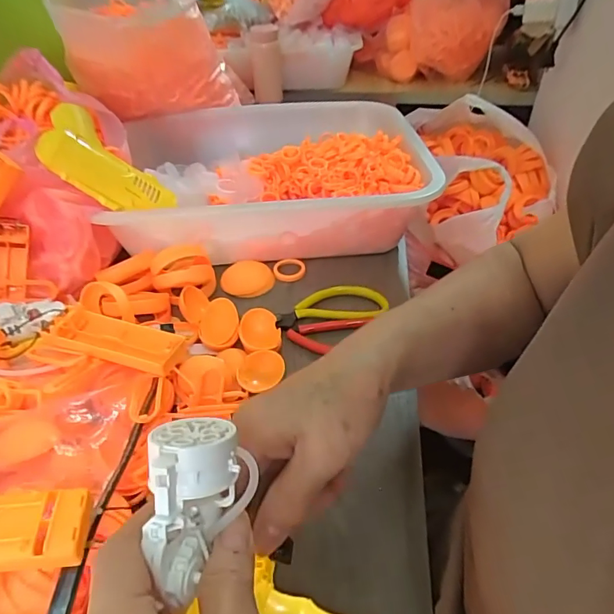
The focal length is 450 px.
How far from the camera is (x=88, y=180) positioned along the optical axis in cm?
42.5

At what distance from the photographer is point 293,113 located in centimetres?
63.2

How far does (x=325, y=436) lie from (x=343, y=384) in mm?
26

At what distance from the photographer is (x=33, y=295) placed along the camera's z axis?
416mm

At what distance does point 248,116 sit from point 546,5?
0.54m

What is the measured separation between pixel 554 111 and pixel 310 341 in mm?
783

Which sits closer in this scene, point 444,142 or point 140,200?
point 140,200

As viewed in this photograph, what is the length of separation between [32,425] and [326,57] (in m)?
0.90

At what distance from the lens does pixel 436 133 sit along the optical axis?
87.5 centimetres

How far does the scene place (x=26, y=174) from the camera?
1.314ft

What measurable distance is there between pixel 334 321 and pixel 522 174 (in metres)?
0.54

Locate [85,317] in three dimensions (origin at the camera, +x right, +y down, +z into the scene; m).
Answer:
(-0.181, 0.009, 0.368)

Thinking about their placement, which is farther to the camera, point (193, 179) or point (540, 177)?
point (540, 177)

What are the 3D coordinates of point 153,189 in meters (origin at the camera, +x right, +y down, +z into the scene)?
(-0.157, -0.120, 0.460)

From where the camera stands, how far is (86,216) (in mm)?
419

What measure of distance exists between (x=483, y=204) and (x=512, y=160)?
87 mm

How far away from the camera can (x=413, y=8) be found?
921 mm

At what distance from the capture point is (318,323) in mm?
424

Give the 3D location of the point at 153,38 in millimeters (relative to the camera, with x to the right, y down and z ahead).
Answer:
(-176, -307, 515)

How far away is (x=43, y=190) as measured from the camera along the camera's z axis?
408mm

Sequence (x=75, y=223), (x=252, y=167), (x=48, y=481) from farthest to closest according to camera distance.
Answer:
(x=252, y=167) > (x=75, y=223) > (x=48, y=481)

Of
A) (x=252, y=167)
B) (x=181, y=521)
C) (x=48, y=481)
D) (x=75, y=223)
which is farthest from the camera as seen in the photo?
(x=252, y=167)
